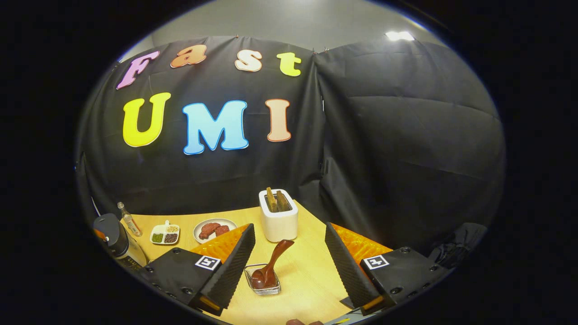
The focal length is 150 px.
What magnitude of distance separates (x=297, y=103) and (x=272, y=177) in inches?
24.25

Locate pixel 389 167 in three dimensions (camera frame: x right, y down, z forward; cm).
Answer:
(53.2, 0.9, 65.8)

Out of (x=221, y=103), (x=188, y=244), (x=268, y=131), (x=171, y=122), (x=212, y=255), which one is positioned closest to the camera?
(x=212, y=255)

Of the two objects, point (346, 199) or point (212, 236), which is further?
point (346, 199)

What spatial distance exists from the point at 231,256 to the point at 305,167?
3.122 ft

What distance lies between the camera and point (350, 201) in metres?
0.865

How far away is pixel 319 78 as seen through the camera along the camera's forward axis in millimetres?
997

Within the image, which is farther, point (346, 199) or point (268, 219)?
point (346, 199)

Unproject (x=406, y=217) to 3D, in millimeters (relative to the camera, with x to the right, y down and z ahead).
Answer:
(629, 318, 556)

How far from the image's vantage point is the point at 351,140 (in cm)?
86.3

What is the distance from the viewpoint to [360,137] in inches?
31.97

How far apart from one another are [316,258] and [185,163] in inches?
30.57

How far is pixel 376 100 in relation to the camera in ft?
2.198

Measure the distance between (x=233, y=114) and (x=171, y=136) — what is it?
1.241ft

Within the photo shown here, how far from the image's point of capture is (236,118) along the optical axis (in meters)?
0.741

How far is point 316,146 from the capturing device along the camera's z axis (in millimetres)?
1002

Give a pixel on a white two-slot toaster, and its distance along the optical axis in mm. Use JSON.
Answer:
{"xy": [278, 220], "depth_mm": 457}

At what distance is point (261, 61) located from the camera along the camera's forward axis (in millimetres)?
752

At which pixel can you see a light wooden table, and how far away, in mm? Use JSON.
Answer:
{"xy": [311, 275], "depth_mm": 323}
